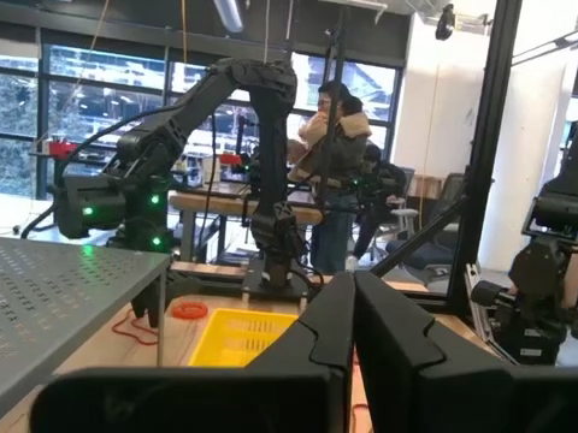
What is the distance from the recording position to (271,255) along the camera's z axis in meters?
0.736

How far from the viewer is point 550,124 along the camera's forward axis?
348.6 centimetres

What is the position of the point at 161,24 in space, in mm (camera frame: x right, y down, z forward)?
(-1276, -1943, 4055)

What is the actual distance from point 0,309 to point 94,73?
4.522 meters

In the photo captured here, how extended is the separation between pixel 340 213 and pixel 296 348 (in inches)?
83.64

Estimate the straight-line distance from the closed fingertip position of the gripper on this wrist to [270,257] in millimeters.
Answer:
634

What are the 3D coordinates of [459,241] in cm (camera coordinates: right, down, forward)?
(33.0, 4.8, 73.0)

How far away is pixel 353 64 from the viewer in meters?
4.179

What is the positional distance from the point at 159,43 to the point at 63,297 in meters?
4.299

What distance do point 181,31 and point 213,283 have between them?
392.0 cm

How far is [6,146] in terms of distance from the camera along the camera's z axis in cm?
428.7

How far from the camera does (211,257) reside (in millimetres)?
3097

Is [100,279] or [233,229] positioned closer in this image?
[100,279]

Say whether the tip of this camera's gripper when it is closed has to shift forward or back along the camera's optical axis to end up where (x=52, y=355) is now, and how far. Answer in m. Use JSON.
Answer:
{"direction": "forward", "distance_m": 0.111}

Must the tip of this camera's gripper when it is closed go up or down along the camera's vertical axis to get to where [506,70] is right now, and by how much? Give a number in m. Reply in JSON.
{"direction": "up", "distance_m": 0.285}

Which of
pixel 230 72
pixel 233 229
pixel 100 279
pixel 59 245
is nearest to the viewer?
pixel 100 279

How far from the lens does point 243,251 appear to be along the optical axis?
131.16 inches

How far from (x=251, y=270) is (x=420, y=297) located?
0.354 meters

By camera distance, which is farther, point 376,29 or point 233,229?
point 376,29

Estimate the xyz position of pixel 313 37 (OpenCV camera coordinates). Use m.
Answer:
(0.257, -1.821, 3.970)

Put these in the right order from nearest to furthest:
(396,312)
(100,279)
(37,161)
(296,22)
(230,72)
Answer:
1. (396,312)
2. (100,279)
3. (230,72)
4. (296,22)
5. (37,161)

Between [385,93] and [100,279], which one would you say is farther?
[385,93]

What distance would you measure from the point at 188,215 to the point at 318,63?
258.2cm

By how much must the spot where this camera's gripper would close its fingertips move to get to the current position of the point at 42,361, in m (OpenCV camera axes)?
(-0.147, 0.055, 0.103)

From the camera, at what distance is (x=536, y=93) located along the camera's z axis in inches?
136.84

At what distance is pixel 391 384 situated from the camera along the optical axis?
0.069 m

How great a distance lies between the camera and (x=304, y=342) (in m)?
0.065
